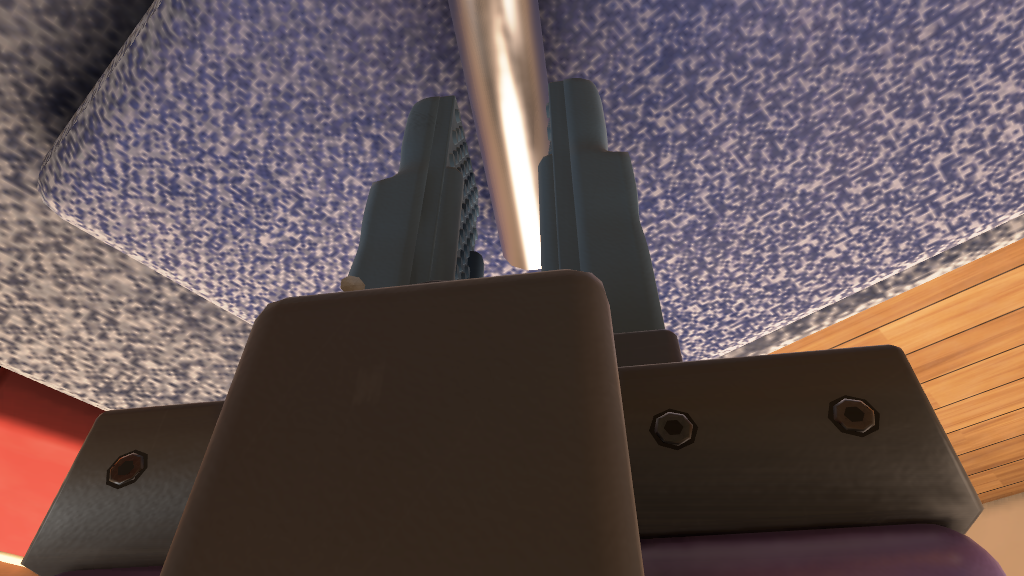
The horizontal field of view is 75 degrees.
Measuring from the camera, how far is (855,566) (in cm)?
5.6

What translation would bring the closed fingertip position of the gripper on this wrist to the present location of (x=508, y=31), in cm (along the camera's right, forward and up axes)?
(0.0, -1.0, 2.1)

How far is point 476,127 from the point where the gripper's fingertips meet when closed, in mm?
18

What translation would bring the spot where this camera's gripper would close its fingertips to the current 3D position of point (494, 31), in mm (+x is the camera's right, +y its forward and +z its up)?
(-3, -11, 21)

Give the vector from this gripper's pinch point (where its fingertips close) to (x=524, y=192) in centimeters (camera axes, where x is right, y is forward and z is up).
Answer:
(0.4, 2.0, -0.9)

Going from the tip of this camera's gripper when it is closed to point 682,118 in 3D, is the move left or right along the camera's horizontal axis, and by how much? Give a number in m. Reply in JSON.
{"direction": "right", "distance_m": 0.047}

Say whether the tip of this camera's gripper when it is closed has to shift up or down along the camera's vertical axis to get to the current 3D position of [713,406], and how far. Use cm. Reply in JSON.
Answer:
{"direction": "down", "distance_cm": 4.6}

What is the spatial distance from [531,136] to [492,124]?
1.0 centimetres

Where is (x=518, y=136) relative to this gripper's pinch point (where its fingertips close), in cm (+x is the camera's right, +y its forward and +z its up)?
(0.2, 0.8, 0.3)

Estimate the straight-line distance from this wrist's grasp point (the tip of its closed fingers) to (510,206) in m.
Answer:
0.027

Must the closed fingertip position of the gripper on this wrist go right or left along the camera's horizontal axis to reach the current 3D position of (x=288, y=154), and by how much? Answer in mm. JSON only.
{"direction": "left", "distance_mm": 63}

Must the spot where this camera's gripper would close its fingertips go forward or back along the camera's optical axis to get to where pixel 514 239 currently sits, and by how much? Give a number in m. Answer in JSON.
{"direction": "forward", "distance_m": 0.034}

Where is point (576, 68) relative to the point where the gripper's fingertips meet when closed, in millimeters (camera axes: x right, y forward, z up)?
(17, 16, 22)

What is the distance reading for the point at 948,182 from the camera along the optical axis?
0.641 ft

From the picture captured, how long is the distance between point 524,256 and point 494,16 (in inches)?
2.75

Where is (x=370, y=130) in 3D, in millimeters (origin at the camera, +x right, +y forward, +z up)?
(-39, 185, 44)

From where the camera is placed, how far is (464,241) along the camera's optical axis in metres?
0.135

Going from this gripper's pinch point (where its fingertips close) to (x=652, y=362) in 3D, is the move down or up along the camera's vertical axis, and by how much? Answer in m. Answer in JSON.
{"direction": "down", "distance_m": 0.043}

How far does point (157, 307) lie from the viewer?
0.279 m
